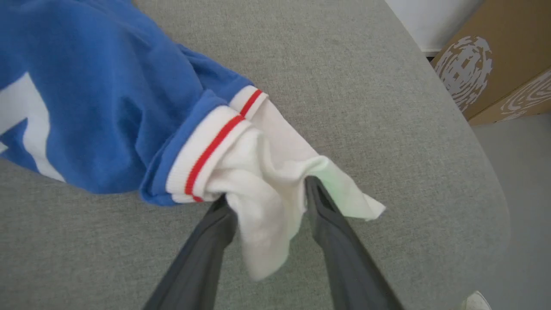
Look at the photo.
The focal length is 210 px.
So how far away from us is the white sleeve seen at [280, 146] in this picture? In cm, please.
14.5 centimetres
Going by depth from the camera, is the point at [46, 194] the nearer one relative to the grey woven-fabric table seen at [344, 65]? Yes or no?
yes
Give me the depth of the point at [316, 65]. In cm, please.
20.6 centimetres
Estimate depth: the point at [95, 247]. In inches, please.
5.0 inches
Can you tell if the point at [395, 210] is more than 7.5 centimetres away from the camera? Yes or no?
yes
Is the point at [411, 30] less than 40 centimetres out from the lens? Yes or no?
no
